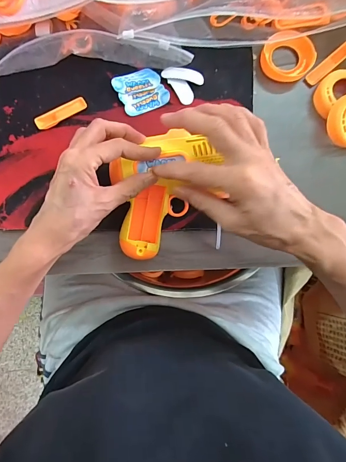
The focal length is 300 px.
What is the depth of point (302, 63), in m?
0.35
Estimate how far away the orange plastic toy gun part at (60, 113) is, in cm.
35.4
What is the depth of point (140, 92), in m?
0.35
